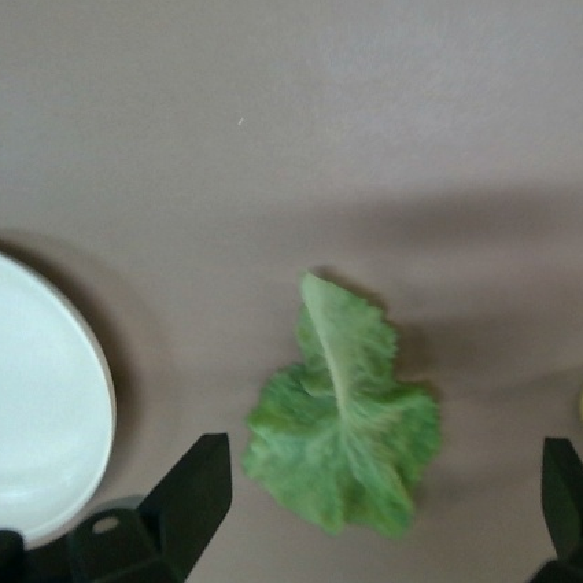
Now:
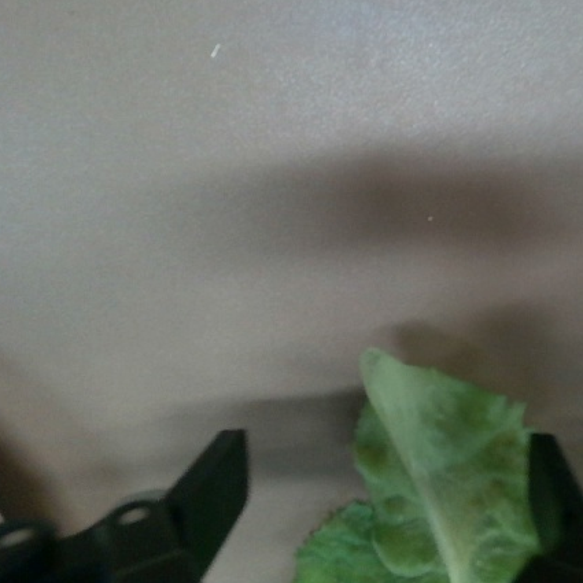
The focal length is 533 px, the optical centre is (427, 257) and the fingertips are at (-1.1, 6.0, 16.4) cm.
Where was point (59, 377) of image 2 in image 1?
[140, 283]
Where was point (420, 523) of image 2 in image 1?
[326, 370]
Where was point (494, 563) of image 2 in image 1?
[363, 394]
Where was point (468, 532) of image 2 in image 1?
[348, 373]
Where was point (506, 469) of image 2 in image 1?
[369, 340]
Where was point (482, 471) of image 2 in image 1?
[355, 339]
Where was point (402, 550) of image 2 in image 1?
[316, 383]
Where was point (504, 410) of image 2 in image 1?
[367, 308]
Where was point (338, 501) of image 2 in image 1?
[285, 361]
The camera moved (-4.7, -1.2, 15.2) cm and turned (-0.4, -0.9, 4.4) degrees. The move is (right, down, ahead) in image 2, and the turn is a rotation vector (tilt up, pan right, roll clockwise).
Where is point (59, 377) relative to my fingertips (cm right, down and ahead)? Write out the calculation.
Same point in image 1: (140, 283)
Lens distortion: small
Without the rotation = (140, 283) rotated by (0.4, 0.9, -4.4) degrees = (153, 301)
Shift in x = 153 - 59 = 94 px
Pixels from centre = 153 - 427 = -274 px
Depth = (focal length * move right - pixels from centre * move ahead) / shift = (533 * (-4.7) - (-274) * 15.2) / 94 = (-2505.1 - (-4164.8)) / 94 = 1659.7 / 94 = 17.7 cm
Right of the camera ≈ -12.4 cm
Down from the camera ≈ 4.0 cm
From the fingertips = (right, down, depth) - fingertips = (-12.4, 4.0, 17.7) - (-1.1, 6.0, 16.4) = (-11.3, -2.0, 1.3) cm
Between the fingers? no
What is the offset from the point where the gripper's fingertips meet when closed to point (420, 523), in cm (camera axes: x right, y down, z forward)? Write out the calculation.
Same point in image 1: (326, 370)
Lens distortion: small
Without the rotation = (326, 370) rotated by (0.4, 0.9, -4.4) degrees = (344, 373)
Shift in y = 373 - 523 = -150 px
Pixels from centre = 373 - 257 = 116 px
Depth = (focal length * move down - pixels from centre * move ahead) / shift = (533 * (-1.2) - 116 * 15.2) / (-150) = (-639.6 - 1763.2) / (-150) = -2402.8 / (-150) = 16.0 cm
Right of the camera = (x - centre x) * depth / focal length = (420 - 427) * 16.0 / 533 = -0.2 cm
Down from the camera = (y - centre y) * depth / focal length = (523 - 257) * 16.0 / 533 = 8.0 cm
From the fingertips = (right, down, depth) - fingertips = (-0.2, 8.0, 16.0) - (-1.1, 6.0, 16.4) = (0.9, 2.0, -0.4) cm
Between the fingers? no
